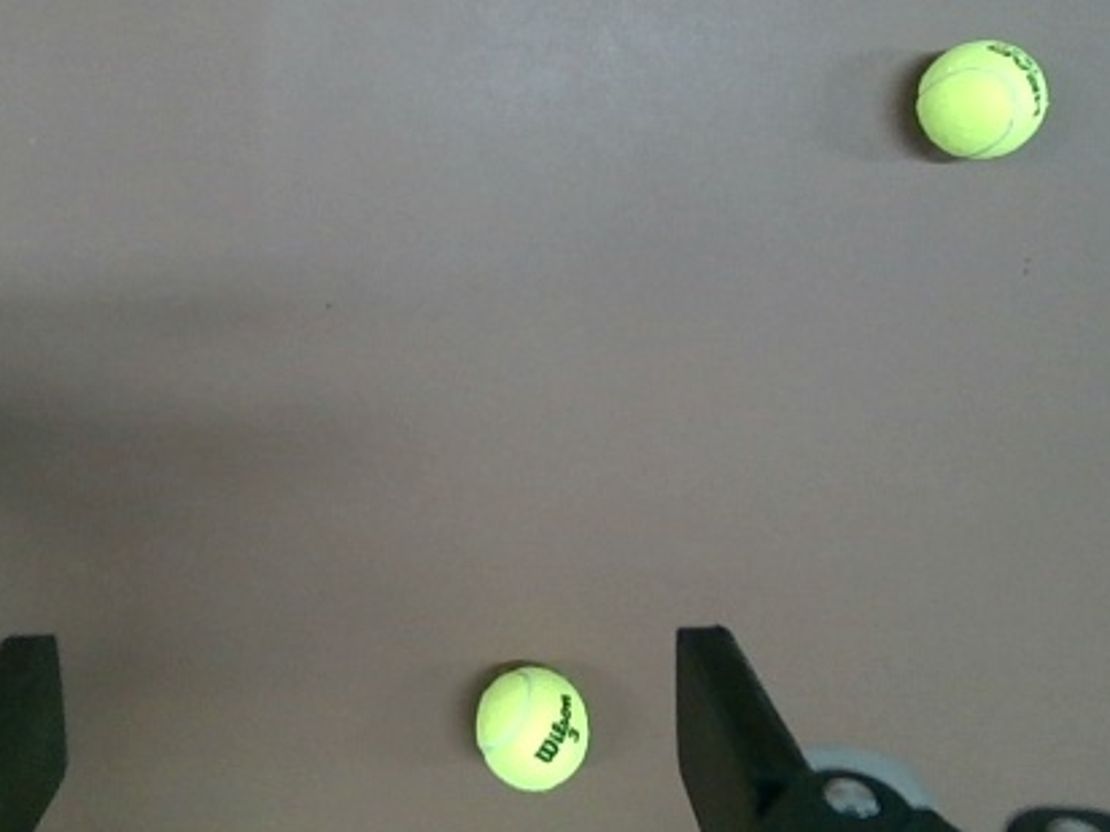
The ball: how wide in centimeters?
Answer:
Around 6.7 cm, I'd say.
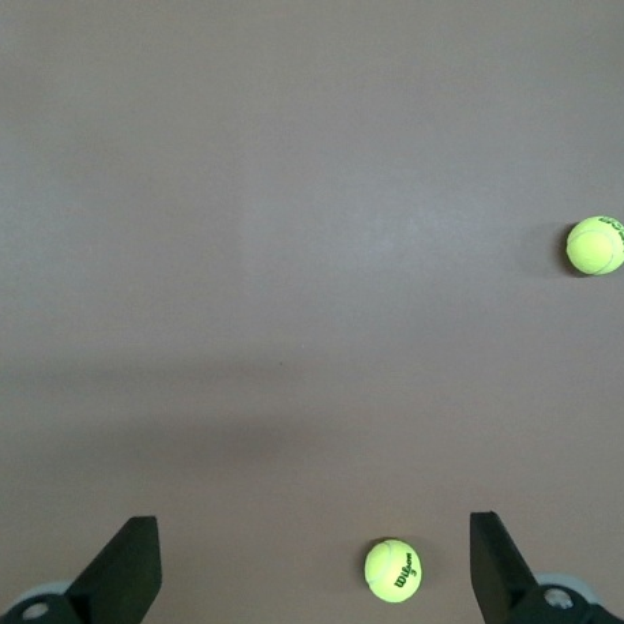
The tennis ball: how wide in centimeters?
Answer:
Around 6.7 cm, I'd say.
